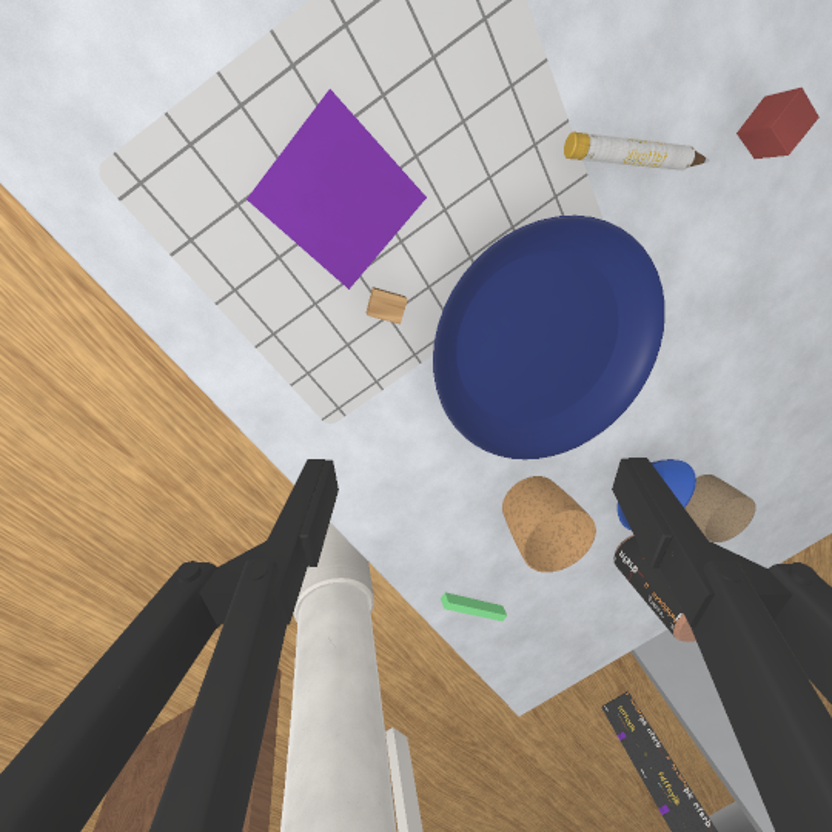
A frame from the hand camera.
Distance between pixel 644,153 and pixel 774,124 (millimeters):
108 mm
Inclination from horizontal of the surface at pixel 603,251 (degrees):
33 degrees
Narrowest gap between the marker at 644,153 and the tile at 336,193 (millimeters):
118 mm
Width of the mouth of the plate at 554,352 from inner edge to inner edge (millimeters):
227 mm
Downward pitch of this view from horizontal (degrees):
62 degrees
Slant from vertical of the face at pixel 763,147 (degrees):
0 degrees
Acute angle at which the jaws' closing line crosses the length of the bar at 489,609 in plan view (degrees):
31 degrees
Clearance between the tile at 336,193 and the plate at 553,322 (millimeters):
61 mm
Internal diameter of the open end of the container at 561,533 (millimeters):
80 mm
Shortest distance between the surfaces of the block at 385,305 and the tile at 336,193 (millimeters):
13 mm
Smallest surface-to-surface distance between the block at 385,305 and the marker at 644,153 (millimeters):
170 mm
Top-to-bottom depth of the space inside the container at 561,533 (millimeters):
66 mm
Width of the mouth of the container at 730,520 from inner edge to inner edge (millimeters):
69 mm
